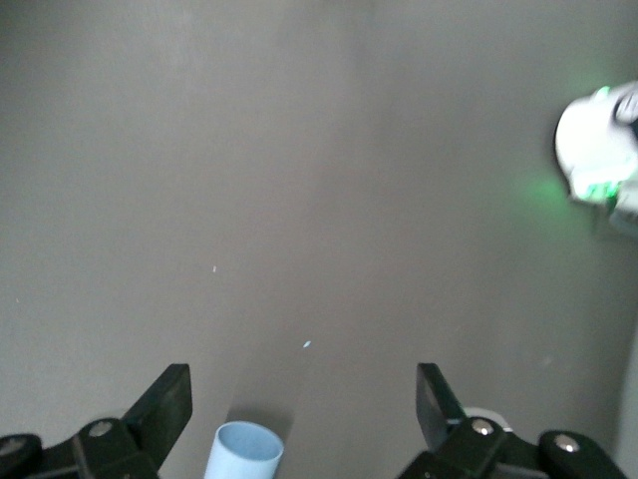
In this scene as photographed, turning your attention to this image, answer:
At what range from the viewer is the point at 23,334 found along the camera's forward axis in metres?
0.411

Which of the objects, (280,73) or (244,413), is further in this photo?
(280,73)

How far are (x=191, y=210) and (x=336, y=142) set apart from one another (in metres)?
0.208

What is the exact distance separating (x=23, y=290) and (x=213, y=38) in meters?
0.366

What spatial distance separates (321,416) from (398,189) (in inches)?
12.70

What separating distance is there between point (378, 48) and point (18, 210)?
1.613 feet

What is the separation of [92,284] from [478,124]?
0.570 metres

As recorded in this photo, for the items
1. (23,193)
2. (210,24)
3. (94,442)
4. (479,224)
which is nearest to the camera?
(94,442)

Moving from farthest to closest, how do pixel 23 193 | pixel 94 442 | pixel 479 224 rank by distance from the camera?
pixel 479 224 → pixel 23 193 → pixel 94 442

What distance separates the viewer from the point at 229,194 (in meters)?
0.478

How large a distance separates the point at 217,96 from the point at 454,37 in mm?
369

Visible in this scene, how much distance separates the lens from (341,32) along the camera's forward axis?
0.529 metres

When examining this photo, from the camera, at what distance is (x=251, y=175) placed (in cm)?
48.7

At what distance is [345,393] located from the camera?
1.670ft

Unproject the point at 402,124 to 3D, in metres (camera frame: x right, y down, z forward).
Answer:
(0.115, -0.167, 0.550)

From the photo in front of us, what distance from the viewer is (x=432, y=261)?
0.554m

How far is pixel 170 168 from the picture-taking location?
46.0 centimetres

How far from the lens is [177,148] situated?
0.463 meters

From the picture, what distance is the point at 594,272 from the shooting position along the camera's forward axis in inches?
25.12

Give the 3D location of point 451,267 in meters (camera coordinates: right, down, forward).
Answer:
(0.188, 0.039, 0.562)

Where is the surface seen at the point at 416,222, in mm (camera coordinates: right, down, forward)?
(134, -27, 549)

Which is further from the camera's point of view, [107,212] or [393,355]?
[393,355]

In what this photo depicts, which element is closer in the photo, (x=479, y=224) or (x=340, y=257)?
(x=340, y=257)
